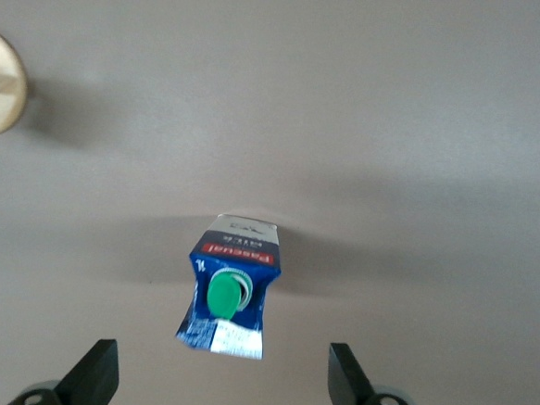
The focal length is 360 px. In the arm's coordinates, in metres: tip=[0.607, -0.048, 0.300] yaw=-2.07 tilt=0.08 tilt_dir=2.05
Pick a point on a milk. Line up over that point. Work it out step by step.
Milk: at (230, 286)
Spot straight below the gripper: (237, 294)
Gap right in the picture ≈ -0.006 m
Gap up in the picture ≈ 0.004 m
Picture right, in the arm's axes = (cos(yaw), sin(yaw)) = (cos(-2.07), sin(-2.07)) = (-0.479, -0.878)
Picture up, in the arm's axes = (-sin(yaw), cos(yaw)) = (0.878, -0.479)
Move = gap right * picture right + gap up * picture up = -0.006 * (-0.479, -0.878) + 0.004 * (0.878, -0.479) = (0.006, 0.003) m
Target = tip + move = (0.607, -0.048) + (0.006, 0.003) = (0.613, -0.045) m
Length of the move = sqrt(0.006^2 + 0.003^2) = 0.007 m
Lined up already (within 0.02 m)? 0.007 < 0.02, so yes
